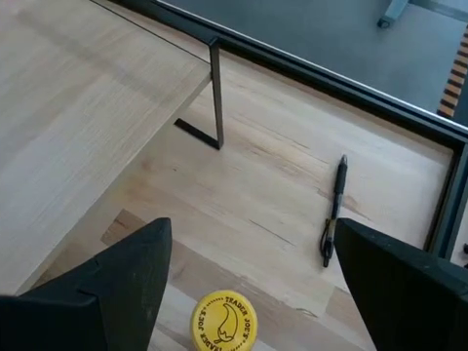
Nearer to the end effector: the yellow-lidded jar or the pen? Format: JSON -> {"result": "yellow-lidded jar"}
